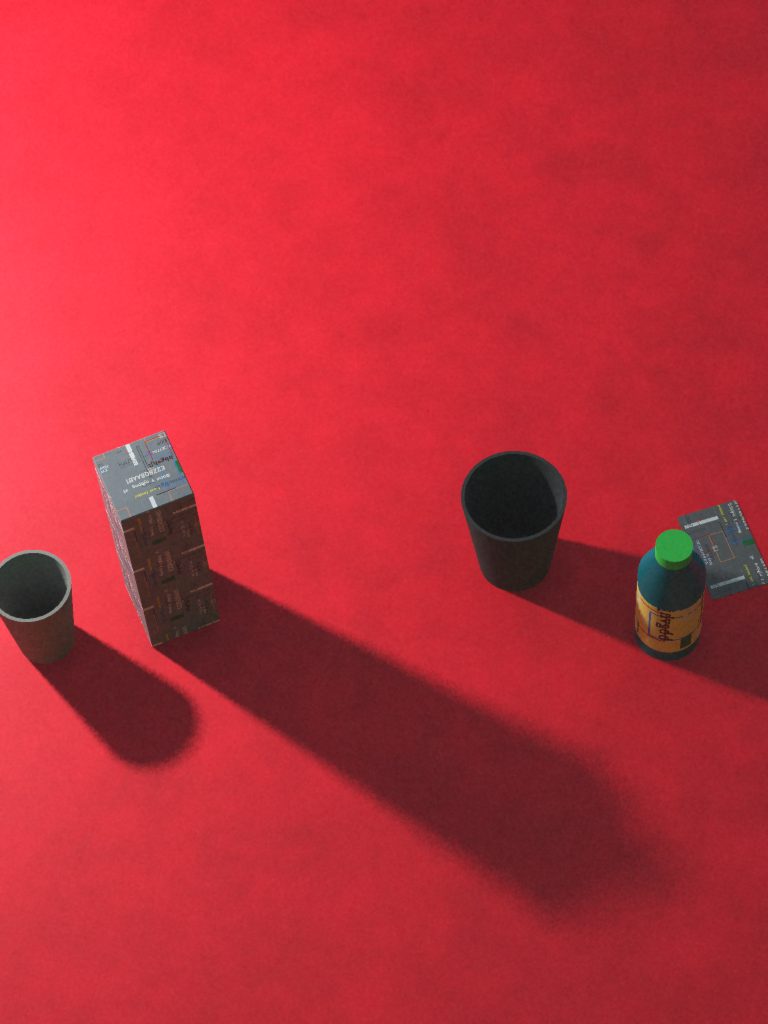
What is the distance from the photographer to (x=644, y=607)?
2.280m

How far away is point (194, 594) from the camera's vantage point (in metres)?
2.323

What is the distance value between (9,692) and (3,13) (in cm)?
74.9

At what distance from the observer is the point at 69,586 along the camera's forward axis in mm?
2294

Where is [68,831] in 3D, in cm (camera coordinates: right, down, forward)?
(-25.7, 26.0, 228.2)

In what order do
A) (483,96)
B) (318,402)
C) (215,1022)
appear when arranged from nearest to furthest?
(215,1022)
(318,402)
(483,96)

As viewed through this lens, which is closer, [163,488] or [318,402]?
[163,488]

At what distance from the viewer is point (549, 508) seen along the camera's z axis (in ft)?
7.715

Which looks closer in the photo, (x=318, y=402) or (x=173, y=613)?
(x=173, y=613)

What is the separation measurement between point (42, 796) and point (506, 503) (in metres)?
0.459

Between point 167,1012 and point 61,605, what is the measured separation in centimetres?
34.1

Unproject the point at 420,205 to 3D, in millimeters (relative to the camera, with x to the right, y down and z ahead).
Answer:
(34, -284, 2592)

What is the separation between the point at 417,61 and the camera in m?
2.681

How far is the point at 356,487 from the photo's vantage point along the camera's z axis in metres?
2.438

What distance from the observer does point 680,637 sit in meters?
2.303

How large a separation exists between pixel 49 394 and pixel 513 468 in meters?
0.445

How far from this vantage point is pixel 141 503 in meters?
2.196
